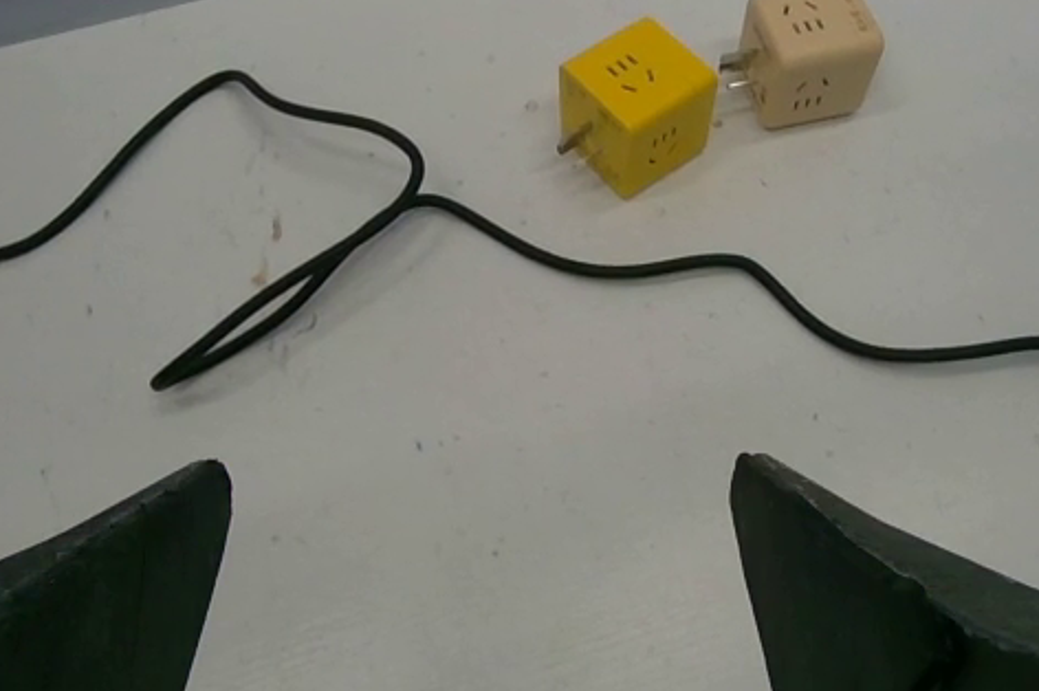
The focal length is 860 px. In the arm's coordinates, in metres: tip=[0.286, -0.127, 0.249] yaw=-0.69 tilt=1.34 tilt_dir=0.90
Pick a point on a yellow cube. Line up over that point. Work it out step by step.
Yellow cube: pixel (635, 95)
Going straight down, the gripper lands at: (550, 661)
Error right in the image ~ 0.049 m
Error up in the image ~ 0.255 m
Image right, in the arm's axes = (cos(yaw), sin(yaw)) = (cos(-0.69), sin(-0.69)) = (0.771, -0.637)
Image up, in the arm's axes = (-sin(yaw), cos(yaw)) = (0.637, 0.771)
Move = error right * image right + error up * image up = 0.049 * (0.771, -0.637) + 0.255 * (0.637, 0.771) = (0.200, 0.165) m
Target = tip + move = (0.286, -0.127) + (0.200, 0.165) = (0.486, 0.038) m
Distance to move = sqrt(0.200**2 + 0.165**2) = 0.259 m
Lined up before moving (within 0.02 m)? 0.259 >= 0.02, so no
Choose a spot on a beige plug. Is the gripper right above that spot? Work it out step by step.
Beige plug: pixel (806, 58)
Going straight down, the gripper lands at: (550, 661)
Error right in the image ~ 0.138 m
Error up in the image ~ 0.282 m
Image right, in the arm's axes = (cos(yaw), sin(yaw)) = (cos(-0.69), sin(-0.69)) = (0.771, -0.637)
Image up, in the arm's axes = (-sin(yaw), cos(yaw)) = (0.637, 0.771)
Move = error right * image right + error up * image up = 0.138 * (0.771, -0.637) + 0.282 * (0.637, 0.771) = (0.286, 0.130) m
Target = tip + move = (0.286, -0.127) + (0.286, 0.130) = (0.572, 0.003) m
Distance to move = sqrt(0.286**2 + 0.130**2) = 0.314 m
Lined up (within 0.02 m)? 0.314 >= 0.02, so no
